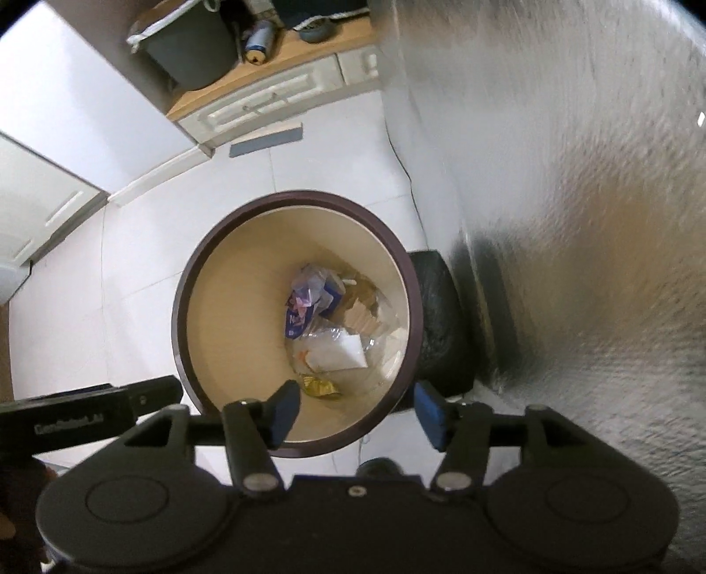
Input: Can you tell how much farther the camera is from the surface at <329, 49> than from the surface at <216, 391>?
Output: 0.350 m
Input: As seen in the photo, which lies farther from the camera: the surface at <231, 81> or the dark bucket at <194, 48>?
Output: The surface at <231, 81>
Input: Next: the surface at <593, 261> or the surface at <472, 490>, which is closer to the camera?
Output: The surface at <472, 490>
